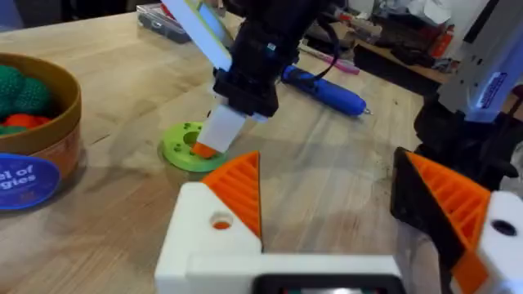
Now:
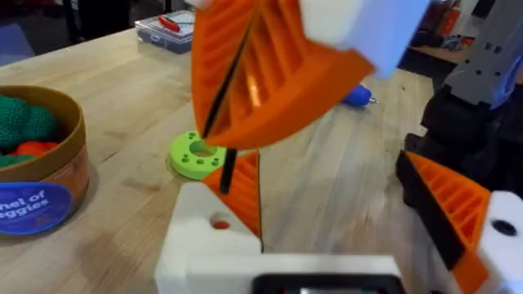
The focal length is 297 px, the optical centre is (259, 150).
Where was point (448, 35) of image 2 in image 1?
[439, 57]
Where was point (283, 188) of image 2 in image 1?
[274, 187]
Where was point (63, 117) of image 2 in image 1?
[58, 92]
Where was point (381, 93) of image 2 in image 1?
[374, 105]
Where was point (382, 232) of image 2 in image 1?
[367, 240]
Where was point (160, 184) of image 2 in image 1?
[151, 172]
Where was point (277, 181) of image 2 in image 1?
[269, 180]
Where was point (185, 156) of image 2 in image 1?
[178, 146]
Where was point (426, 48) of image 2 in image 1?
[418, 67]
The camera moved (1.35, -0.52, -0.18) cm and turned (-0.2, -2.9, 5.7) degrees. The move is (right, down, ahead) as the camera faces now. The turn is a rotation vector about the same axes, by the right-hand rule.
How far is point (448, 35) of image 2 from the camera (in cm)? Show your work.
Match in image 1: (439, 57)
Lens distortion: small
Corrected for the turn = (439, 57) rotated by (0.2, 2.9, -5.7) degrees = (450, 34)
Parallax in x = 450 - 448 = 2 px, too small to triangulate
Depth by eye ≈ 174.1 cm
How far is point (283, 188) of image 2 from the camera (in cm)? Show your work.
Match in image 1: (274, 187)
Lens distortion: small
Corrected for the turn = (274, 187) rotated by (0.2, 2.9, -5.7) degrees = (293, 184)
Parallax in x = 293 - 283 = 10 px
Pixels from centre = 293 - 259 = 34 px
Depth = (focal length × move right - pixels from centre × move ahead) / parallax = (297 × 1.35 - 34 × (-0.18)) / 10 = (400.95 - (-6.12)) / 10 = 407.07 / 10 = 40.7 cm
